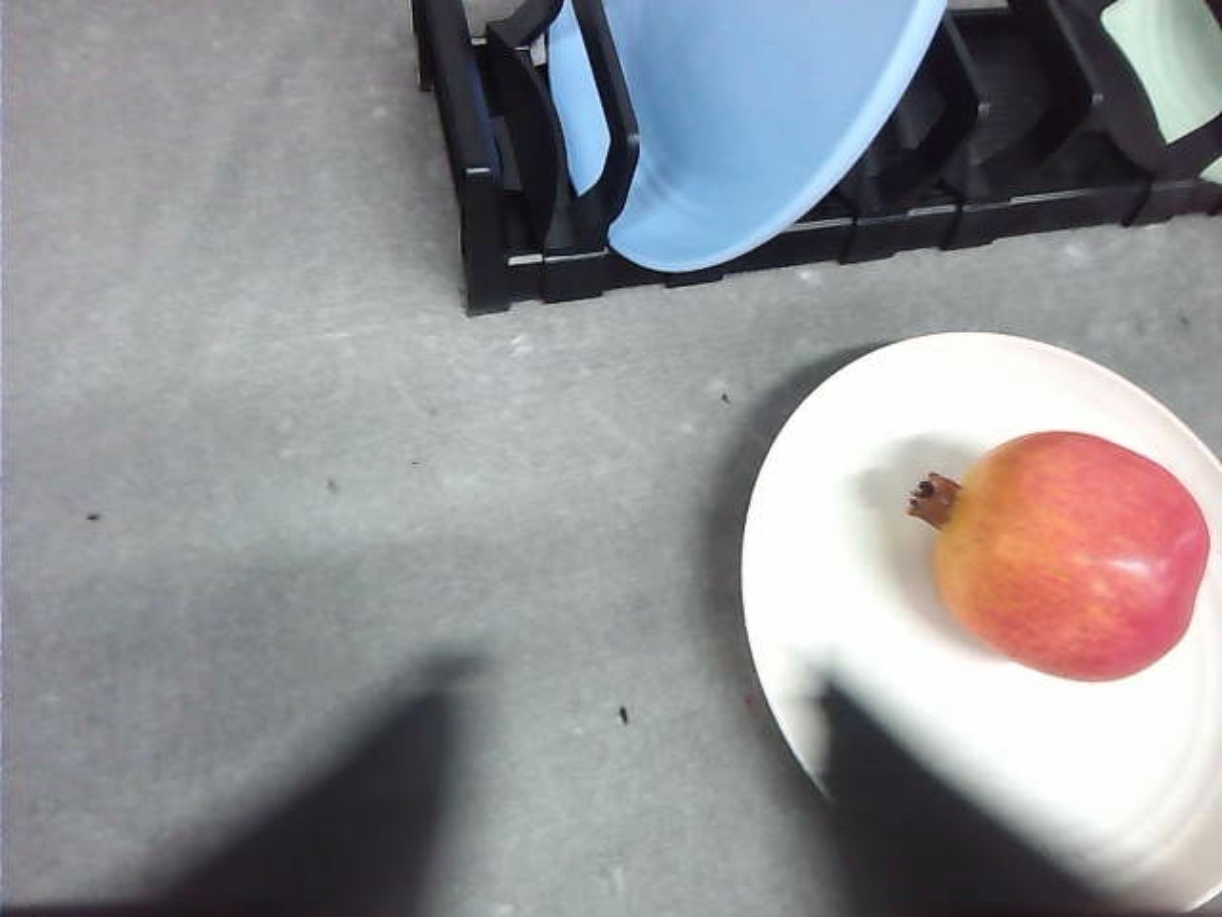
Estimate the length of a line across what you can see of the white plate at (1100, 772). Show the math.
True span ≈ 17.1 cm
Edge pixels: (982, 335), (982, 807)
Span in pixels = 807 - 335 = 472 px
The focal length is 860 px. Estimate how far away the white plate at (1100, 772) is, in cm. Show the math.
Depth = focal length × true span / span in pixels = 860 × 17.1 / 472 = 31.2 cm
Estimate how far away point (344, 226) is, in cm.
33.6
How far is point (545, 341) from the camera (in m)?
0.332
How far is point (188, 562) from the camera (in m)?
0.279
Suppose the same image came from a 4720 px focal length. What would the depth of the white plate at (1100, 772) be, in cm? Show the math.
Depth = focal length × true span / span in pixels = 4720 × 17.1 / 472 = 171.0 cm
